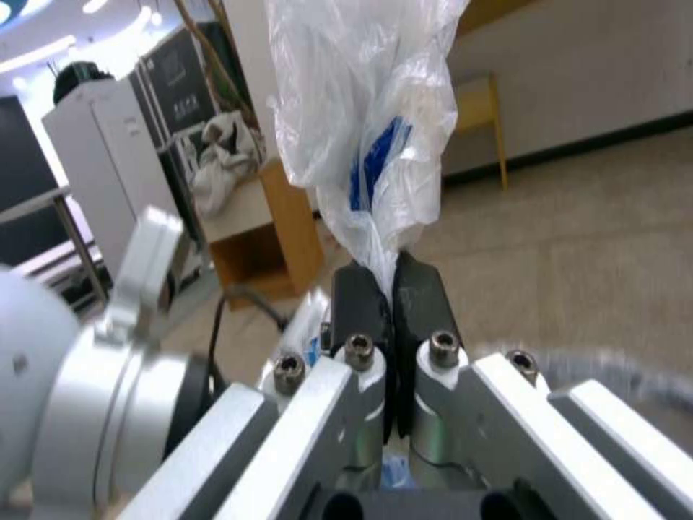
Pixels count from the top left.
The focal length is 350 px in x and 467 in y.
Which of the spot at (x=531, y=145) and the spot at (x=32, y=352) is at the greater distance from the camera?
The spot at (x=531, y=145)
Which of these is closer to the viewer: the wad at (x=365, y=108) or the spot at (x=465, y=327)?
The wad at (x=365, y=108)
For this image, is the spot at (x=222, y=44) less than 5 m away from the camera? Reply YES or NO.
YES
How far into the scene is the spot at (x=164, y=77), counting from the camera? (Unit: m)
3.15 m
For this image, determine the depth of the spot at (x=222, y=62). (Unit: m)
2.89 m
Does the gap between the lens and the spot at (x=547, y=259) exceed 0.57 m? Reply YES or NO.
YES
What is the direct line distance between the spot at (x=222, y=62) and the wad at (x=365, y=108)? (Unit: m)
3.20 m
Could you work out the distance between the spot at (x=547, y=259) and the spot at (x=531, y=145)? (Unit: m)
0.83 m
